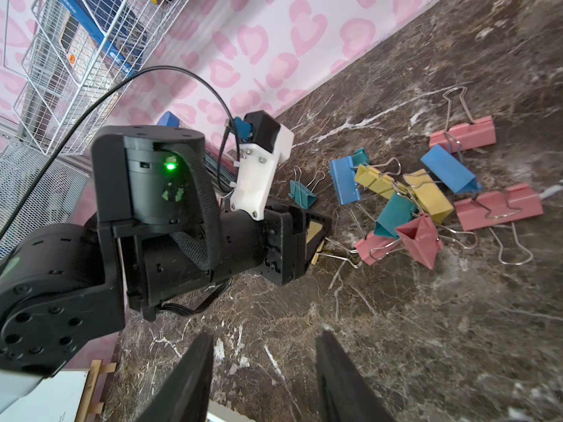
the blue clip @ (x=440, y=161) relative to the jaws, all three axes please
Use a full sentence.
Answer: Relative to the jaws and in their own frame, the blue clip @ (x=440, y=161) is 17.8cm to the right, 2.4cm up and 17.1cm forward.
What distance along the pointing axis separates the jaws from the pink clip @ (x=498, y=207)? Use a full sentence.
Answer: The forward distance from the fingertips along the gripper's pointing direction to the pink clip @ (x=498, y=207) is 12.0cm.
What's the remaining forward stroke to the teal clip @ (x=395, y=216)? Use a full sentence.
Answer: The along-axis distance from the fingertips to the teal clip @ (x=395, y=216) works out to 15.7cm.
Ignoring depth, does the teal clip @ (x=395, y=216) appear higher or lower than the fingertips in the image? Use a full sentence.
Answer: The teal clip @ (x=395, y=216) is higher in the image.
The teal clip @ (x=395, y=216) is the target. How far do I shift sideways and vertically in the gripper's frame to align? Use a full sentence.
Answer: To center the teal clip @ (x=395, y=216) on the tool axis, the gripper moves 13.9cm to the right and 2.6cm down.
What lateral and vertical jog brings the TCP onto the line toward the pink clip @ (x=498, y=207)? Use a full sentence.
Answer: The sideways and vertical offset from the gripper's axis to the pink clip @ (x=498, y=207) is 20.1cm to the right and 0.2cm up.
